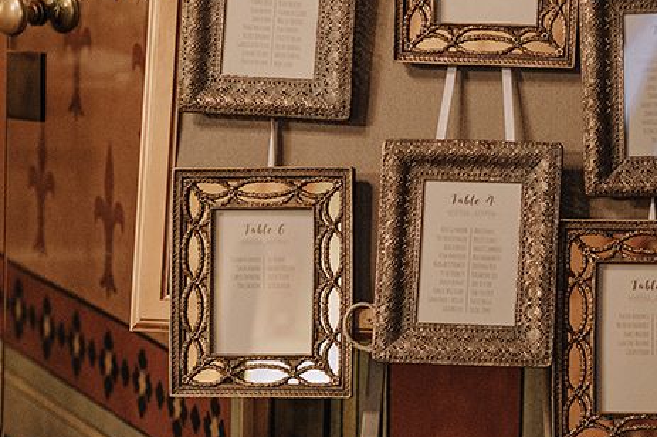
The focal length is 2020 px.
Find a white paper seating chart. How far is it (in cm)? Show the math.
Pixel: (468, 253)
Endpoints: (464, 324), (474, 183)
Size in pixels = √((474 - 464)² + (324 - 183)²) = 141 px
Actual size ≈ 16.0 cm
Distance from the camera = focal length · actual size / size in pixels = 2020 · 16.0 / 141 = 229.2 cm
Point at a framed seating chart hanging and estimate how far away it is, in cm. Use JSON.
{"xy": [544, 97], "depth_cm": 231.8}
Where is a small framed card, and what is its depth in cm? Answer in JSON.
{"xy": [650, 336], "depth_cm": 229.1}
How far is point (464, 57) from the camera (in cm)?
229.9
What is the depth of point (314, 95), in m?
2.298
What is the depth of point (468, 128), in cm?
231.4
